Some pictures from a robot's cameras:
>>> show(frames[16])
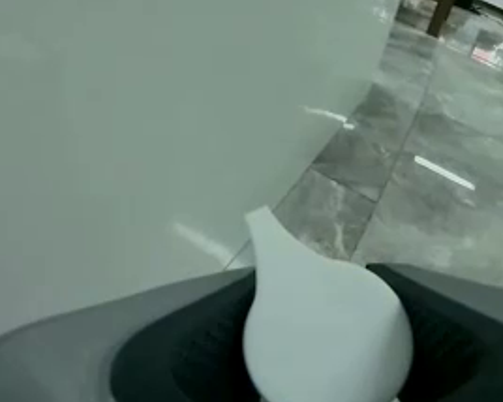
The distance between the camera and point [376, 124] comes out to fifty-five centimetres.
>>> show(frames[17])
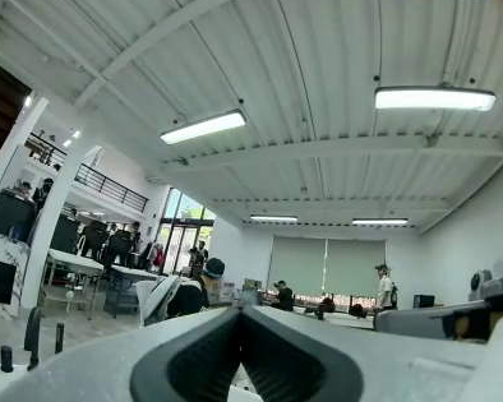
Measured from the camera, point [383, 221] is three hundred sixty centimetres away.
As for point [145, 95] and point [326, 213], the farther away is point [326, 213].
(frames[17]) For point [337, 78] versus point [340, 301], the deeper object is point [340, 301].
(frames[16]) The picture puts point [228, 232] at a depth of thirty-one centimetres.
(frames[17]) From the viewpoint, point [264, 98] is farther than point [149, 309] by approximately seventy-six centimetres.
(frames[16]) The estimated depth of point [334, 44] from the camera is twenty-seven centimetres.
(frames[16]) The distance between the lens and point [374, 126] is fifty-five centimetres.
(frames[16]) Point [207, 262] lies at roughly thirty-one centimetres from the camera.
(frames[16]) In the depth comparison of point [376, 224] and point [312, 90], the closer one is point [312, 90].
